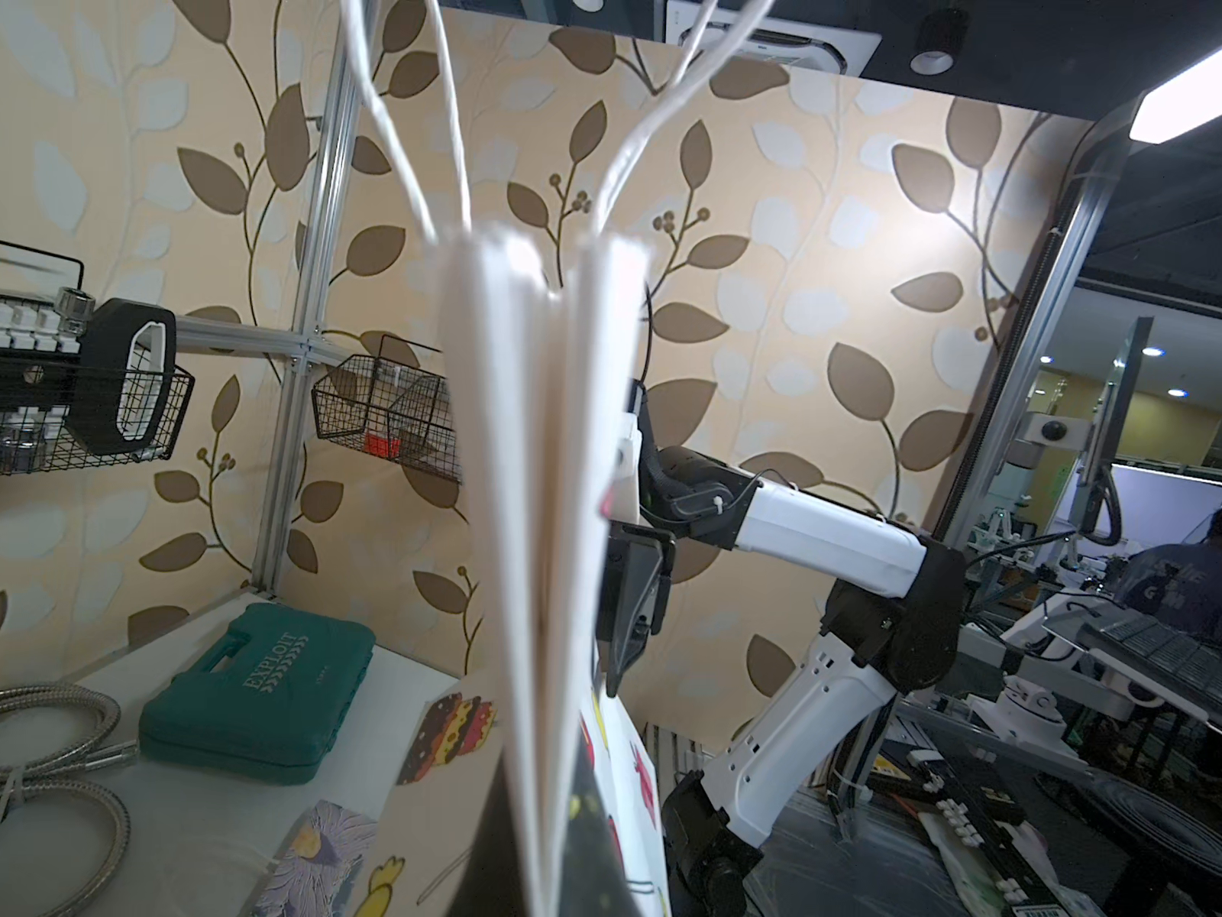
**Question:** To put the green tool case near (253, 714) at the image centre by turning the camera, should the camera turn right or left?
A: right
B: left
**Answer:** B

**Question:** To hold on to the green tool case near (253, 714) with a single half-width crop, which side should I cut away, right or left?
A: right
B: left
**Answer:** A

